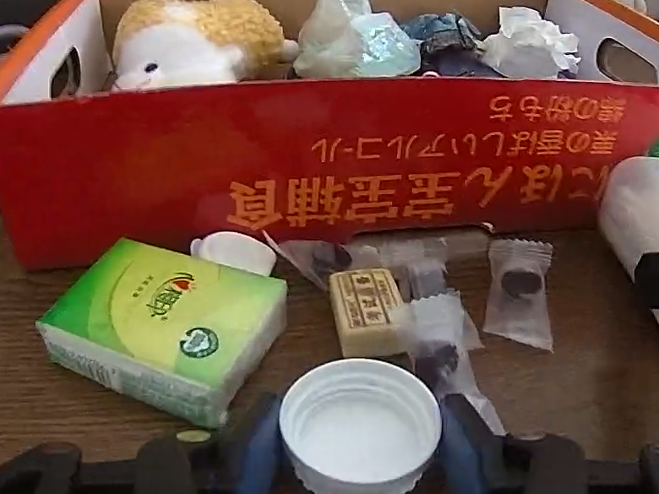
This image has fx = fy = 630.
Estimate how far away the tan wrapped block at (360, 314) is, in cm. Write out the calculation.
Physical size ≈ 2.4 cm
Edge pixels: (334, 320), (408, 306)
Size in pixels = sqrt((408 - 334)^2 + (320 - 306)^2) = 75 px
Depth = focal length * physical size / size in pixels = 630 * 2.4 / 75 = 20.2 cm
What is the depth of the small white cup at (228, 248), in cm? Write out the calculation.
Physical size ≈ 3.0 cm
Edge pixels: (194, 239), (276, 261)
Size in pixels = sqrt((276 - 194)^2 + (261 - 239)^2) = 85 px
Depth = focal length * physical size / size in pixels = 630 * 3.0 / 85 = 22.2 cm
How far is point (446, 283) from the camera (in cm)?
21.7
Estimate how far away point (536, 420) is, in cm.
17.8
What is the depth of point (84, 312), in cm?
17.7
